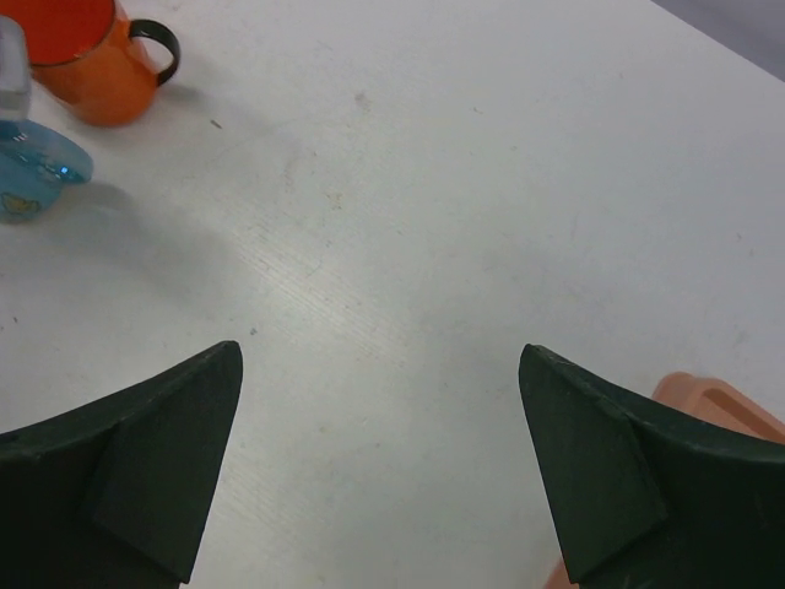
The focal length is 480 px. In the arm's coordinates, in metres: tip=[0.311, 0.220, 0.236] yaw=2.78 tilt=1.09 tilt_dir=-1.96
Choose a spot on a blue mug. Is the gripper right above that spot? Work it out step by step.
Blue mug: at (42, 162)
Spot straight below the gripper: (372, 384)
Error right in the picture ≈ -0.243 m
Error up in the picture ≈ 0.156 m
Picture right, in the arm's axes = (cos(yaw), sin(yaw)) = (cos(2.78), sin(2.78)) = (-0.935, 0.354)
Picture up, in the arm's axes = (-sin(yaw), cos(yaw)) = (-0.354, -0.935)
Move = error right × picture right + error up × picture up = -0.243 × (-0.935, 0.354) + 0.156 × (-0.354, -0.935) = (0.172, -0.232) m
Goal = tip + move = (0.311, 0.220) + (0.172, -0.232) = (0.483, -0.012) m
Distance to move = √(0.172² + (-0.232)²) = 0.289 m
Lined up (within 0.02 m)? 0.289 ≥ 0.02, so no
